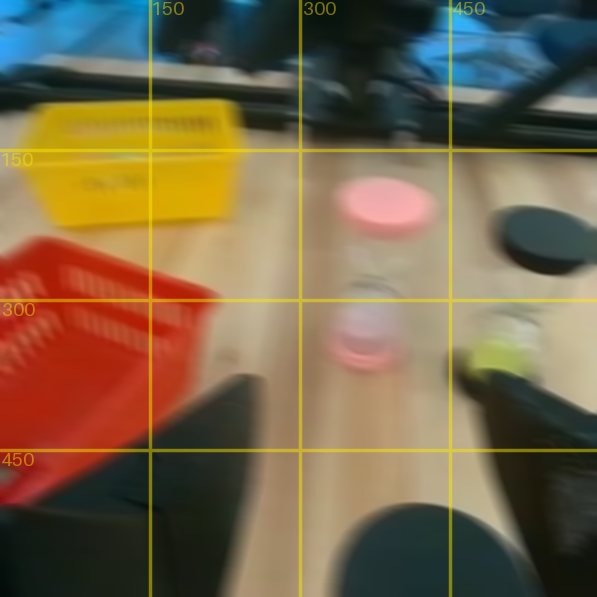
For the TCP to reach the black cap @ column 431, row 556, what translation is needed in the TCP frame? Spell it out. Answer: Right: one centimetre; down: four centimetres; forward: zero centimetres.
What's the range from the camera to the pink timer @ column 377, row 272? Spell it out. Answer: Twenty-seven centimetres.
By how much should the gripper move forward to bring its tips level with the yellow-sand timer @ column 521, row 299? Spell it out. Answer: Fourteen centimetres.
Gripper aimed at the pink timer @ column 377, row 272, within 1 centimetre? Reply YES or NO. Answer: NO.
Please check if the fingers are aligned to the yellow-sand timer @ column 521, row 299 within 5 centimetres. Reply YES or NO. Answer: NO.
